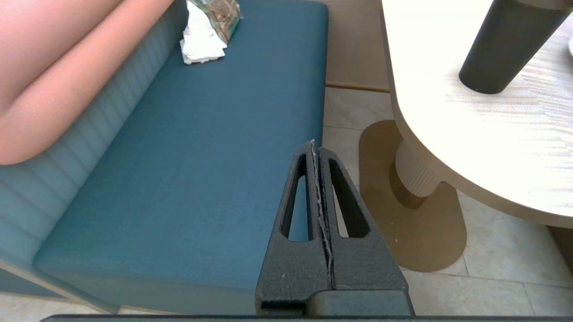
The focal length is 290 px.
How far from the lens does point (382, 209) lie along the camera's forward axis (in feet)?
3.725

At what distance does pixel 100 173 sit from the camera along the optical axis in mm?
655

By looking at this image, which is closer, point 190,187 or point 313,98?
point 190,187

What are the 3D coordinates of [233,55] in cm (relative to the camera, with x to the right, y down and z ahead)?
(-17.3, -35.5, 94.7)

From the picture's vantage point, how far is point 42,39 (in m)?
0.494

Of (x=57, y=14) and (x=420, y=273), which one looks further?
(x=420, y=273)

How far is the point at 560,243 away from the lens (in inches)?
42.02

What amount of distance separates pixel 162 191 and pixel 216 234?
0.539 feet

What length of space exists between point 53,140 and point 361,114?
1265mm

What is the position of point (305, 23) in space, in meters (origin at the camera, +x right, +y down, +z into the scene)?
(0.072, -0.530, 1.095)

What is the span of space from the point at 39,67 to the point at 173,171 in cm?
29.8

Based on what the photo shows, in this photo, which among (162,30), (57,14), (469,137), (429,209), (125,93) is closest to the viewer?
(469,137)

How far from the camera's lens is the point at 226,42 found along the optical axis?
3.199 feet

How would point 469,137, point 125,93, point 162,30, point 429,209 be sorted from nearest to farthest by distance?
point 469,137, point 125,93, point 162,30, point 429,209

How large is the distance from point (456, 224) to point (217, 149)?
0.951 m

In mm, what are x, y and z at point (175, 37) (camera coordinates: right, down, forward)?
(-371, -423, 965)

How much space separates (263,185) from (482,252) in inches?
36.07

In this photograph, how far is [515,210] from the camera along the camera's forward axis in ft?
0.953

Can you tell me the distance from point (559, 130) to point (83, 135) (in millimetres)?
832

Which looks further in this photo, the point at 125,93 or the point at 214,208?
the point at 125,93

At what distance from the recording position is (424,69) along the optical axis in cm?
42.2

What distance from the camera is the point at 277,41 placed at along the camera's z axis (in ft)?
3.316

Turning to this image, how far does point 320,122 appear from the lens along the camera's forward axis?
79.2 cm
